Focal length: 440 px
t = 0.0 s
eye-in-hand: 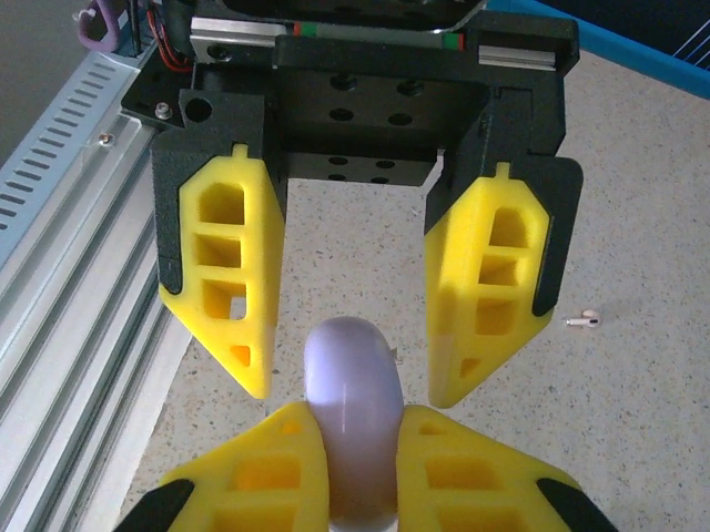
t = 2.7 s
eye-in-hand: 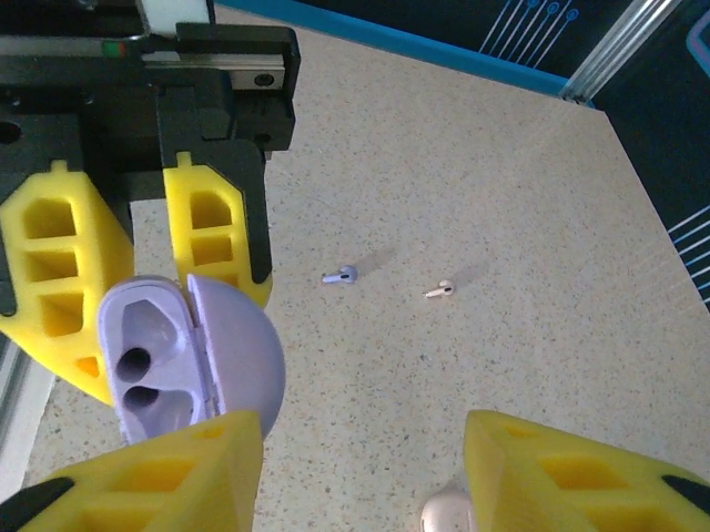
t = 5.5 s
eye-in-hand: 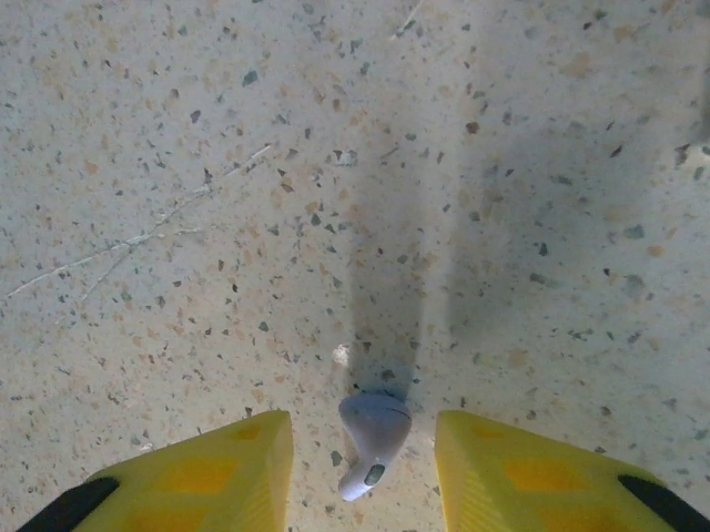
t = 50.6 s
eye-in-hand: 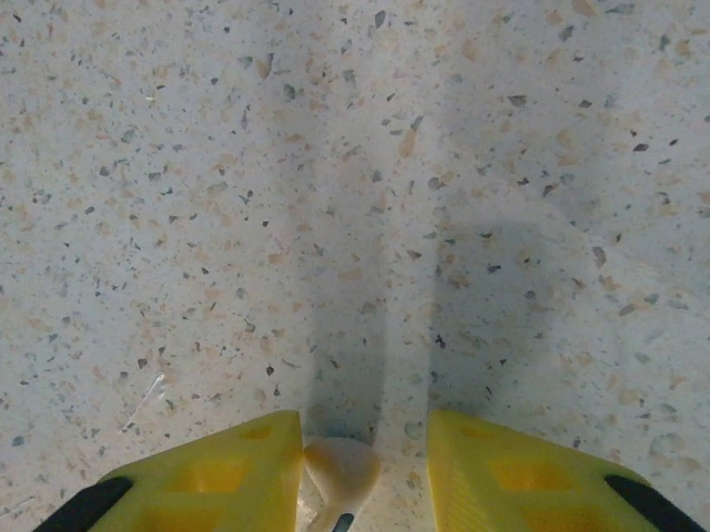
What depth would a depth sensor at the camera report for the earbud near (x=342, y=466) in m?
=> It's 0.091 metres away.
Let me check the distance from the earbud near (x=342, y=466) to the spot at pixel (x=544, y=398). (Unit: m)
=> Around 0.044 metres.
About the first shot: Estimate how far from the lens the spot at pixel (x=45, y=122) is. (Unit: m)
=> Close to 0.339 metres.
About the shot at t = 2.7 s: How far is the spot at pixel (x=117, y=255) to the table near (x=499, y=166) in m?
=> Somewhere around 0.529 metres.
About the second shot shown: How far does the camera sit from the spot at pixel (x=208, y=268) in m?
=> I'd say 0.117 metres.
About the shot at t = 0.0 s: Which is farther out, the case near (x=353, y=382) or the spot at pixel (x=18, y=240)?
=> The spot at pixel (x=18, y=240) is further away.
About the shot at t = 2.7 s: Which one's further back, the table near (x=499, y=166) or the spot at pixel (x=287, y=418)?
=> That's the table near (x=499, y=166).
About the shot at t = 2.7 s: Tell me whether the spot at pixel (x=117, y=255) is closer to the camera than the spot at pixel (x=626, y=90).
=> Yes
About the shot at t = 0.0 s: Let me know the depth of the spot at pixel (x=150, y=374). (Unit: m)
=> The spot at pixel (x=150, y=374) sits about 0.285 metres away.
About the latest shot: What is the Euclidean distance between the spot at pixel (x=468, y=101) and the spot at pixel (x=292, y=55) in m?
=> It's about 0.043 metres.
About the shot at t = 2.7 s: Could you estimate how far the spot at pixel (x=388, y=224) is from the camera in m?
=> The camera is 0.454 metres from the spot at pixel (x=388, y=224).
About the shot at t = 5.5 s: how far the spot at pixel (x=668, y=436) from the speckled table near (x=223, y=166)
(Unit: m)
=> Around 0.113 metres, point to point.
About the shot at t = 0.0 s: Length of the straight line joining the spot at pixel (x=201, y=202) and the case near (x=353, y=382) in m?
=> About 0.055 metres, straight-line.
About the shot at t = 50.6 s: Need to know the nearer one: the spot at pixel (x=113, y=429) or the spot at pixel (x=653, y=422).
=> The spot at pixel (x=653, y=422) is closest.
